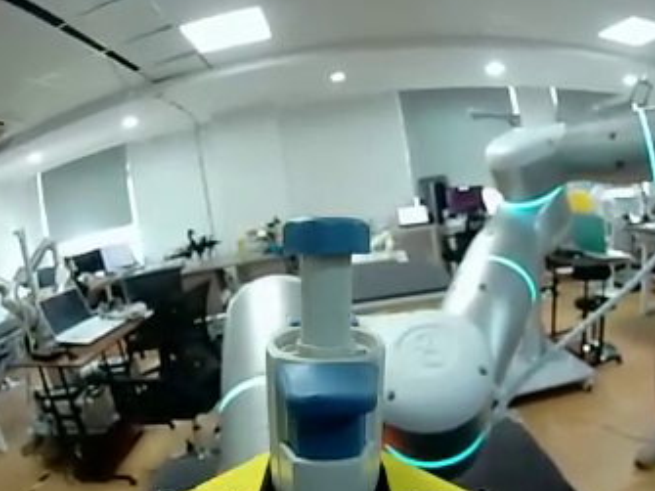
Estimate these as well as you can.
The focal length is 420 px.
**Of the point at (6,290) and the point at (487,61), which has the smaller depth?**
the point at (6,290)

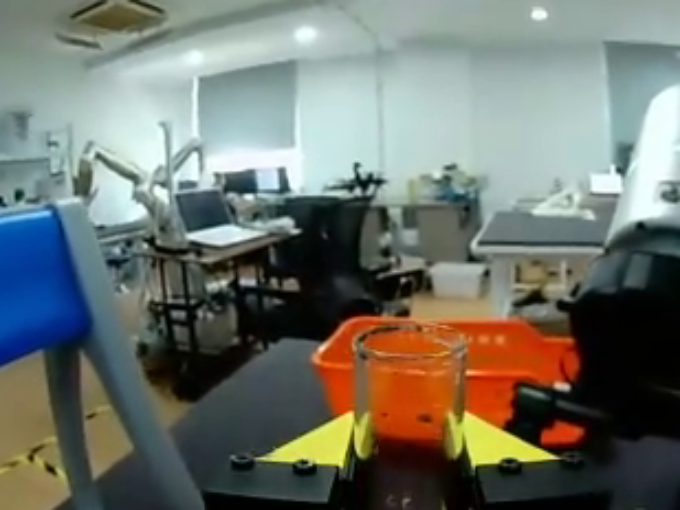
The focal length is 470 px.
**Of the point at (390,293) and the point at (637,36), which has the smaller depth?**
the point at (390,293)

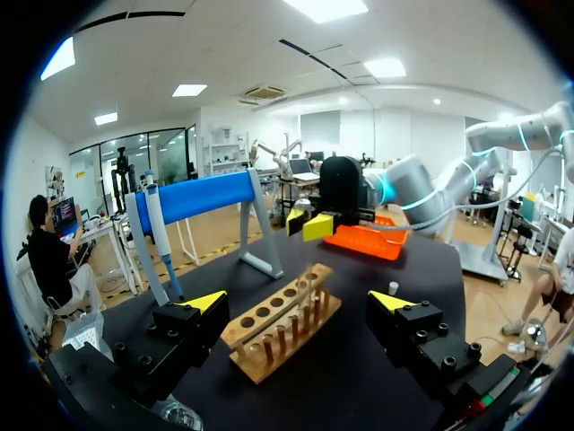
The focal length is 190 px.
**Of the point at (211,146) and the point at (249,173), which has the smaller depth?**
the point at (249,173)

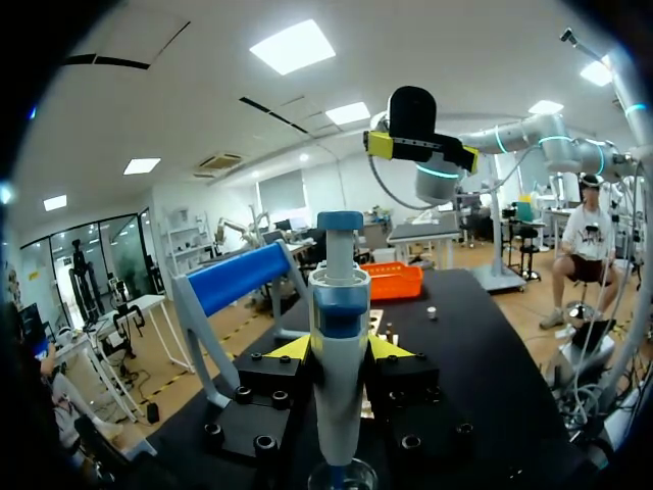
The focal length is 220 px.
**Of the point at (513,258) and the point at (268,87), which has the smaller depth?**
the point at (268,87)

